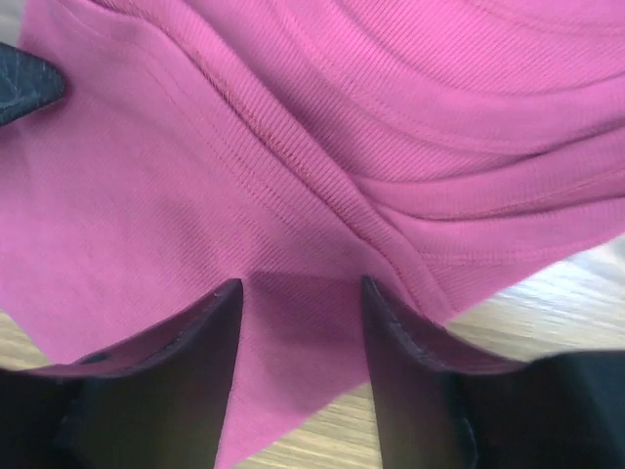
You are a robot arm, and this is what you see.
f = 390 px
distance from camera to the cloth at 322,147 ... 149 millimetres
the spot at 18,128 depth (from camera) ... 171 millimetres
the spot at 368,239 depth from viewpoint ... 148 millimetres
